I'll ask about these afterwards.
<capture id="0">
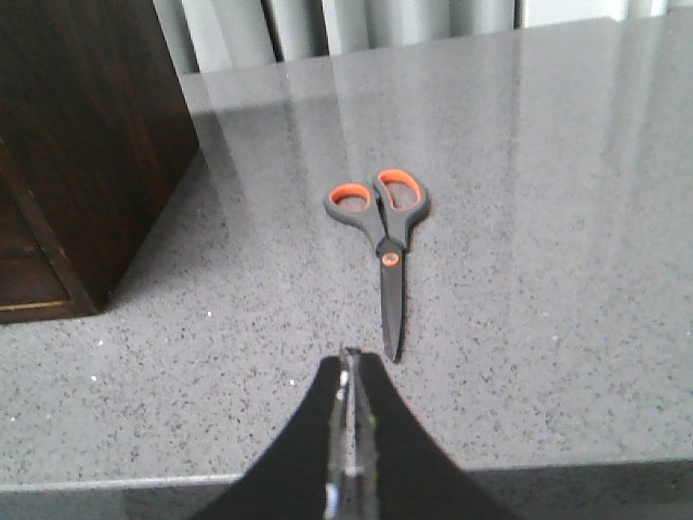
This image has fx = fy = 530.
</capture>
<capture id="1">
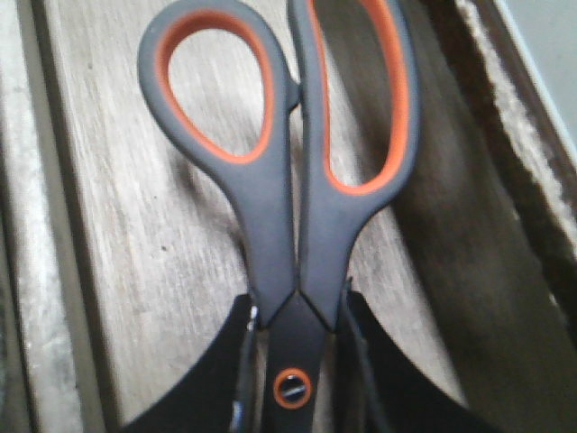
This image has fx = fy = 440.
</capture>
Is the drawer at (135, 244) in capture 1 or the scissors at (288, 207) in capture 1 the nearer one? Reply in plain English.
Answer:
That would be the scissors.
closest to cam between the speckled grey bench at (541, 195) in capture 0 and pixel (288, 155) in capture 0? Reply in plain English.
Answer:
The speckled grey bench at (541, 195) in capture 0.
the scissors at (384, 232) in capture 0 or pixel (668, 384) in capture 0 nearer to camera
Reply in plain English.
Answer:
Pixel (668, 384) in capture 0, it seems.
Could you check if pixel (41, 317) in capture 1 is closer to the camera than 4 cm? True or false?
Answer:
false
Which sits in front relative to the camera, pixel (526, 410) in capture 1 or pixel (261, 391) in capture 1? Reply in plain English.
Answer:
Pixel (261, 391) in capture 1, it seems.
